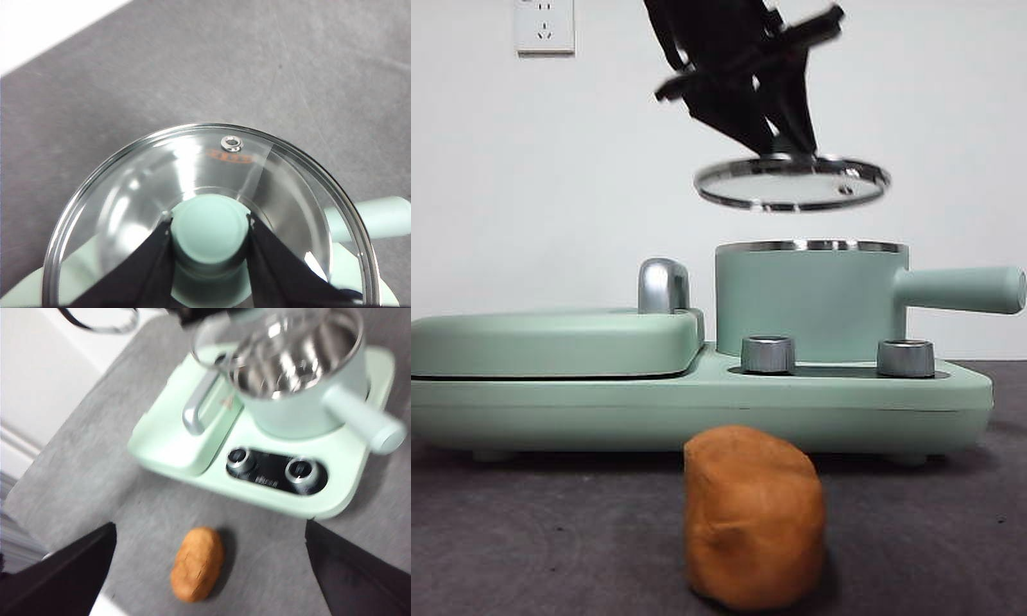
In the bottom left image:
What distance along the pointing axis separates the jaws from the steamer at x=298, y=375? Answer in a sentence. Looking down the gripper's axis, the fingertips are behind the steamer at x=298, y=375 by 26.0 centimetres.
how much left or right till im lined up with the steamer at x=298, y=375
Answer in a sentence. The lateral offset of the steamer at x=298, y=375 from the gripper fingertips is 10.6 centimetres right.
